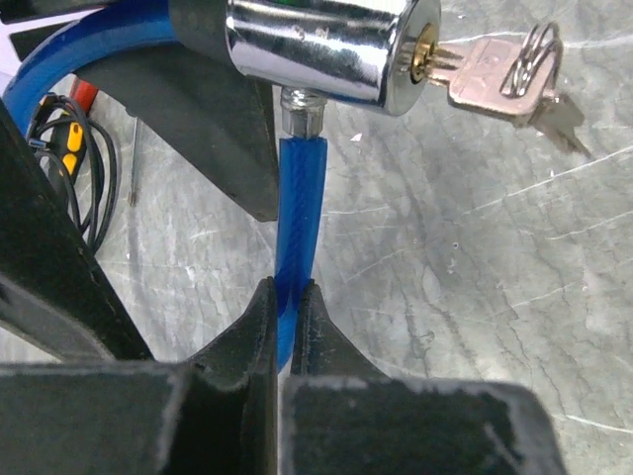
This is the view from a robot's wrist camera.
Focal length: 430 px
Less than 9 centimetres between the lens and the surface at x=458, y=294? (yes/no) No
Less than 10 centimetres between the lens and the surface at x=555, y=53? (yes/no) Yes
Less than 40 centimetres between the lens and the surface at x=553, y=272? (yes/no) Yes
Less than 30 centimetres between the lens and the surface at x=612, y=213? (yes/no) Yes
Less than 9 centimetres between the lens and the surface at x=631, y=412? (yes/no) No
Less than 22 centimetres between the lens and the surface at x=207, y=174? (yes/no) Yes
